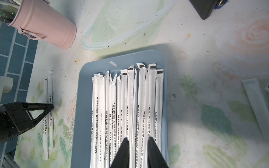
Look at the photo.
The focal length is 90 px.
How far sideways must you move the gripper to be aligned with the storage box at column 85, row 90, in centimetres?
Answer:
11.5 cm to the left
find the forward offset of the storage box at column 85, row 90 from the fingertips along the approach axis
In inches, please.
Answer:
about 5.0 in
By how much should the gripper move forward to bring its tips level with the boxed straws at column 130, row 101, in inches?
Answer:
about 3.6 in
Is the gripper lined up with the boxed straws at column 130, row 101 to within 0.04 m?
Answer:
yep
